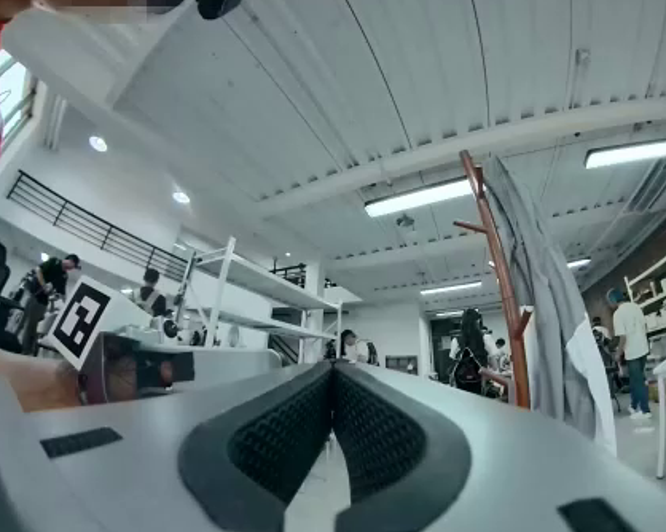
point (497, 381) camera distance: 0.45 meters
stand in view: Yes
point (279, 225) depth (from camera): 3.26 meters
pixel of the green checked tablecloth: No green checked tablecloth visible
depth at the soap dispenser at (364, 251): No soap dispenser in this image
